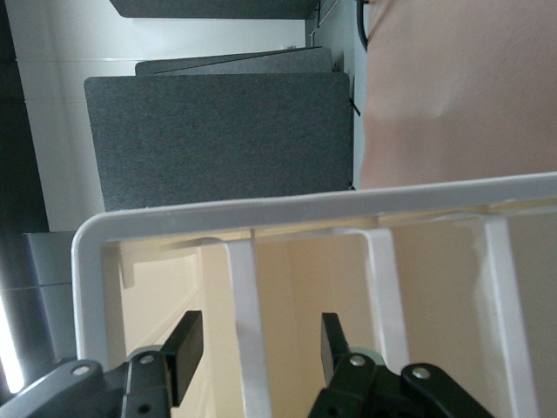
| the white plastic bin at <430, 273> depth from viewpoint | 200 mm. |
